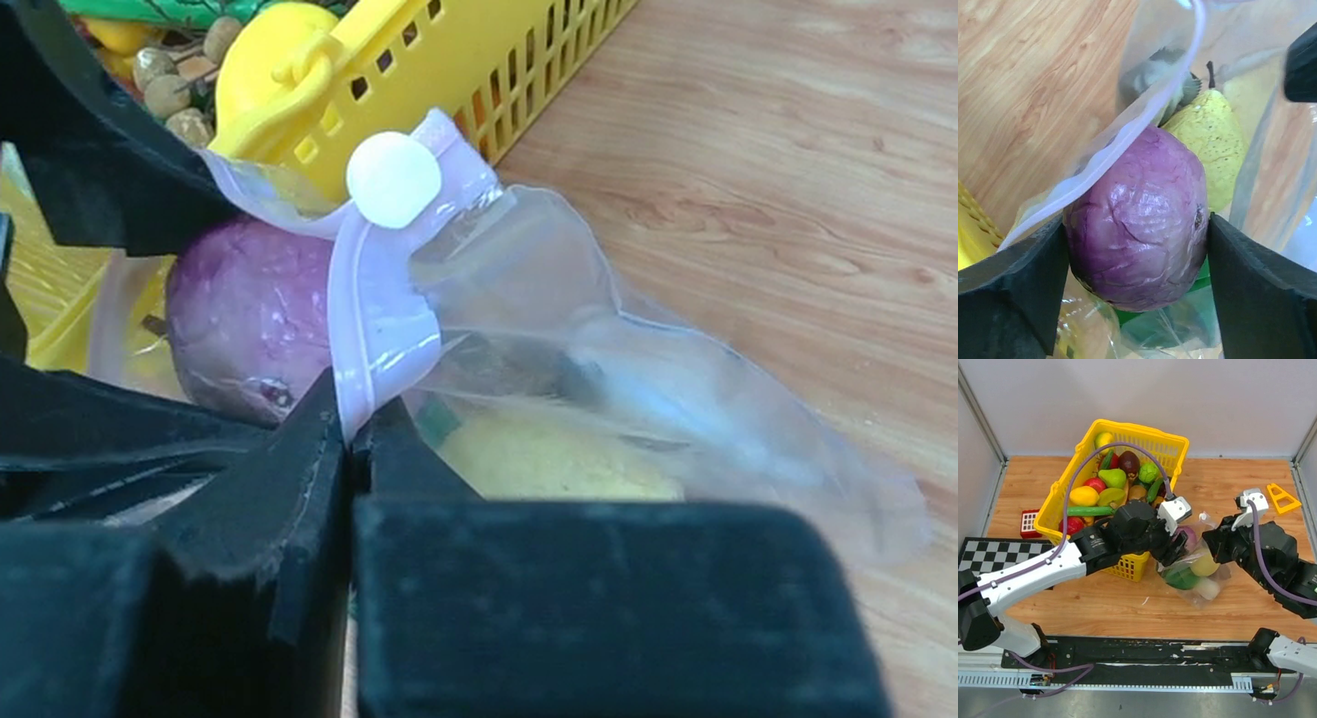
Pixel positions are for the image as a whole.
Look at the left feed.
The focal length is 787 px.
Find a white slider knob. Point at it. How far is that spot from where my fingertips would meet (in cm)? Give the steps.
Where the fingertips would meet: pixel (356, 386), depth ≈ 14.9 cm
White slider knob: pixel (396, 180), depth ≈ 13.8 cm
Forward = object depth − fingertip depth = 13.8 − 14.9 = -1.1 cm
Right of the fingertips ≈ 0.7 cm
Down from the fingertips ≈ -3.8 cm
Distance = √(forward² + right² + down²) = √((-1.1)² + 0.7² + (-3.8)²) = 4.0 cm
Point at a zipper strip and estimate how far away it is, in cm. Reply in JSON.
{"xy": [377, 323], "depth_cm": 12.7}
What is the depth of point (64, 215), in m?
0.22
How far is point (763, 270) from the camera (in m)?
0.45
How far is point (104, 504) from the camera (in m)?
0.19
